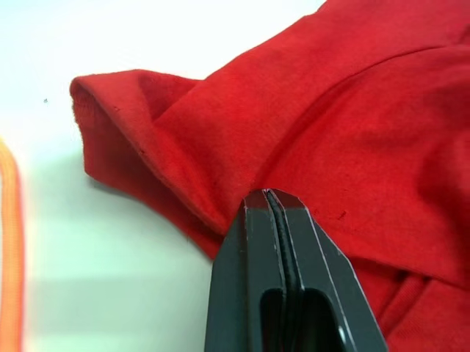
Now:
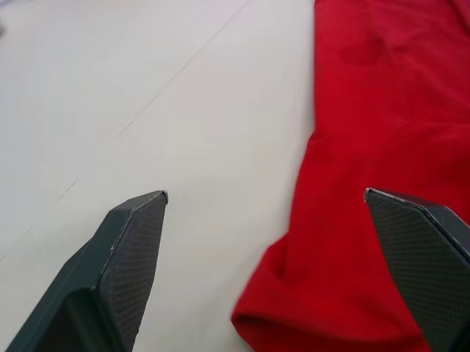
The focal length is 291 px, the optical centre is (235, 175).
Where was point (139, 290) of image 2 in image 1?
on the gripper
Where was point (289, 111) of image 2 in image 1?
out of view
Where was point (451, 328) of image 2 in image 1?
on the gripper
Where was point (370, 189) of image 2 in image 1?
on the gripper
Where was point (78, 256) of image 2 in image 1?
on the gripper
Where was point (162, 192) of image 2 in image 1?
on the gripper
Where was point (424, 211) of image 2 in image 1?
on the gripper
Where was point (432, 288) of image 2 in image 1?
on the gripper
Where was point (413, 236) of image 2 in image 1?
on the gripper
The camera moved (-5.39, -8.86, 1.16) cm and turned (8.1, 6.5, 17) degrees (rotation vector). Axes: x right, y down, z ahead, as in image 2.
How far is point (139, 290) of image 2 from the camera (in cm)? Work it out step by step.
Match in image 1: it moves with the camera, so can't triangulate
Depth: about 7.2 cm
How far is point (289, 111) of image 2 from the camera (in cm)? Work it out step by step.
Match in image 1: out of view, so can't triangulate
Depth: about 22.8 cm
